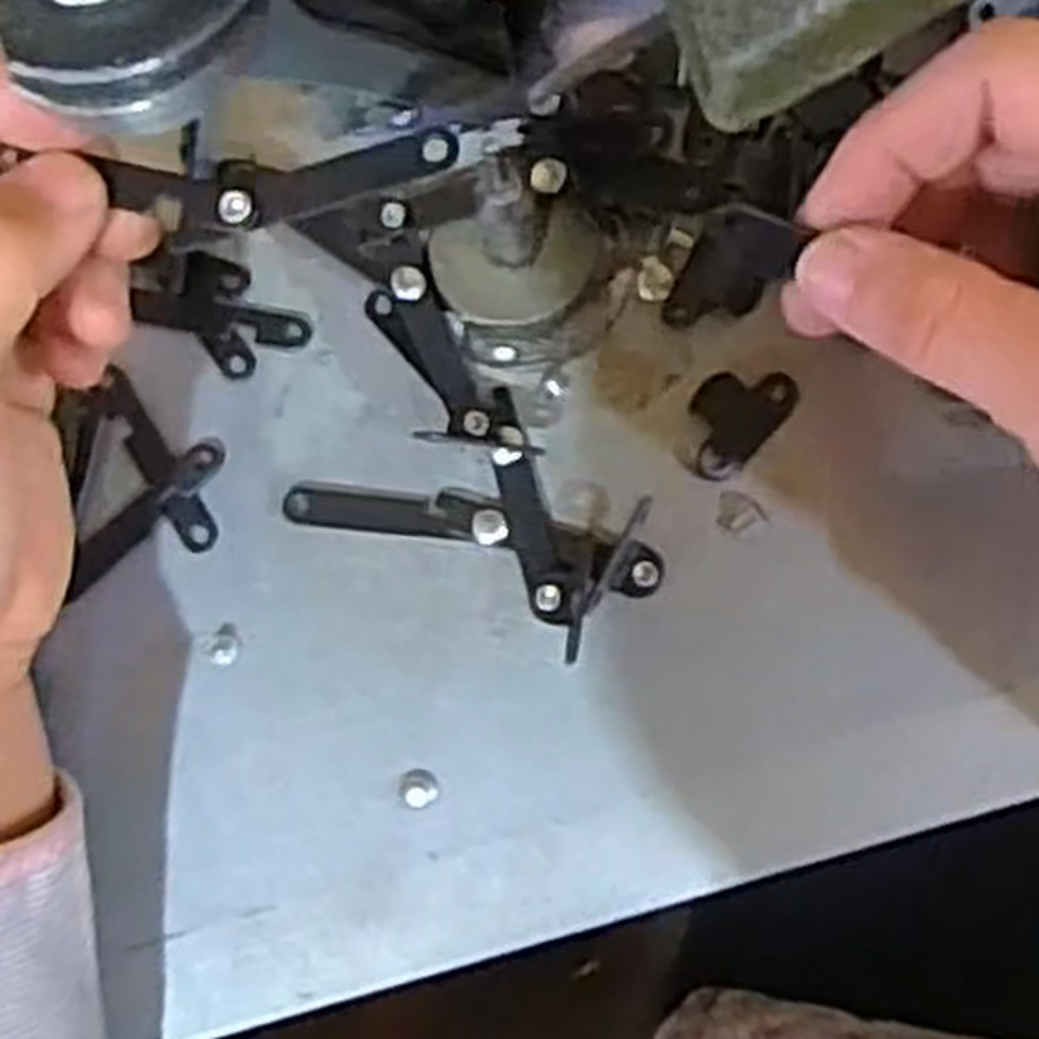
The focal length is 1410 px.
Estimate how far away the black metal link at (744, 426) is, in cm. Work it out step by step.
Edge pixels: (785, 373), (693, 471)
Actual size ≈ 3.1 cm
Apparent size = √((785 - 693)² + (471 - 373)²) = 134 px
Depth = focal length × actual size / apparent size = 1410 × 3.1 / 134 = 32.6 cm
